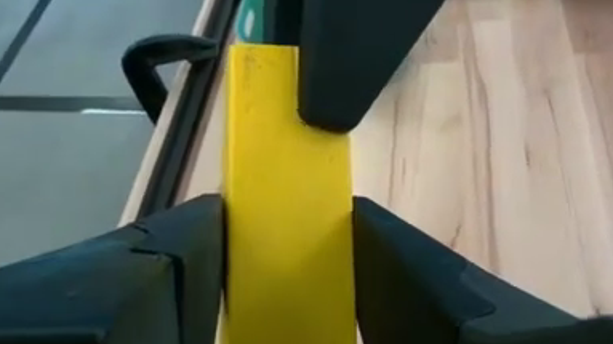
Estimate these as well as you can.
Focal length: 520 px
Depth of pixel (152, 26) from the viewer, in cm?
Approx. 196.1 cm.
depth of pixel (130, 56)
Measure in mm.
Approx. 492 mm.
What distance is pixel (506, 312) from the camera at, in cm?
Approx. 6.6 cm.
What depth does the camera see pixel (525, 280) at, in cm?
Approx. 36.2 cm.
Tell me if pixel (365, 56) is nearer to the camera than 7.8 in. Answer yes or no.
Yes.
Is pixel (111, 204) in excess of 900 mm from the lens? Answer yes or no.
Yes.
